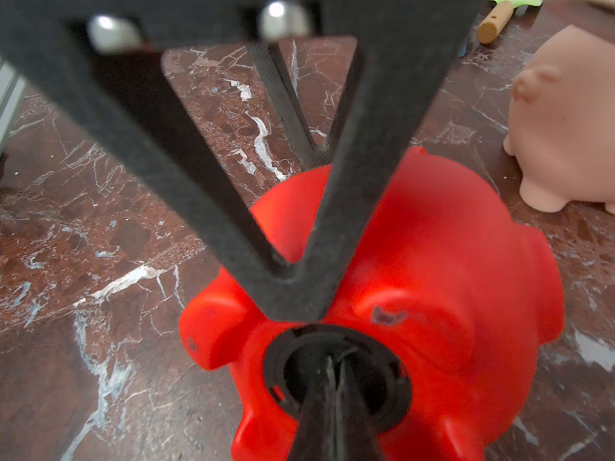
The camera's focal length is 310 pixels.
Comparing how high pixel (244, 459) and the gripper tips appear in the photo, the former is lower.
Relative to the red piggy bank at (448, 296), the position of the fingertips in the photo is lower.
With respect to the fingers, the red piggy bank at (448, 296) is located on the right.
